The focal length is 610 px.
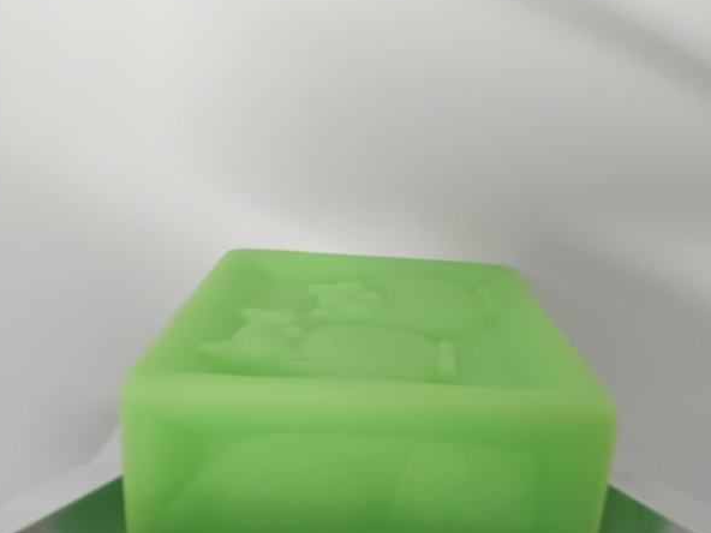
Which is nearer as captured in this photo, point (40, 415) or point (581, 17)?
point (581, 17)

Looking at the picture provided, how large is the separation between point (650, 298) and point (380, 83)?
0.063 m

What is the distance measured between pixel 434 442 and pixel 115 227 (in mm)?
71

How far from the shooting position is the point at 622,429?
119mm

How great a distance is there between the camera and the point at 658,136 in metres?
0.103

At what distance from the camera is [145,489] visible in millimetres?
74

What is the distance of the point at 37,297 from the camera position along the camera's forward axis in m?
0.115

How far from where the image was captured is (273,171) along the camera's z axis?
0.351 feet

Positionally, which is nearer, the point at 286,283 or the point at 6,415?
the point at 286,283

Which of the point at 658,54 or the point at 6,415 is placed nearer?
the point at 658,54

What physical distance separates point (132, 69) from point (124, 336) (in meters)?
0.048

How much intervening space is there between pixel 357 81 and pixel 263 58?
16 millimetres

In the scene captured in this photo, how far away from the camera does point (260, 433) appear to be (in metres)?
0.072

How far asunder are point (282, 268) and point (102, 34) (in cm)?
4.8

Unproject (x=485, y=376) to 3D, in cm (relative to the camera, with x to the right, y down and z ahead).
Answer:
(1.7, 1.4, 7.8)

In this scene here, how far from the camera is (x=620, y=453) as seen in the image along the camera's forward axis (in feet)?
0.394

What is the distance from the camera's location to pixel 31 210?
0.111m

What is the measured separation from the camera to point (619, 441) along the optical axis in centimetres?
11.9

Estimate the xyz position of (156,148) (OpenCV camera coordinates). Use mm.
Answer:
(-34, -20, 107)

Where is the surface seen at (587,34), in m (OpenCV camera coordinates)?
(0.038, -0.038, 0.099)

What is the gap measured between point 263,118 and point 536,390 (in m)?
0.063
